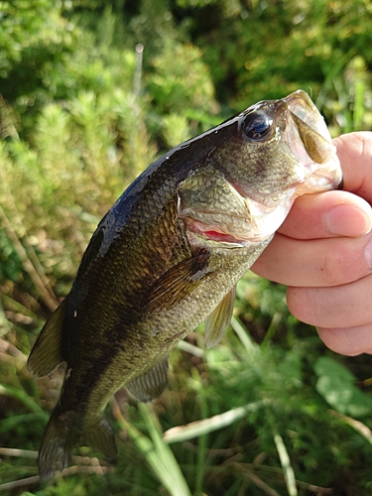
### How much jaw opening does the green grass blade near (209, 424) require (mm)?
10 mm

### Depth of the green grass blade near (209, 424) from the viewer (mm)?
427 mm

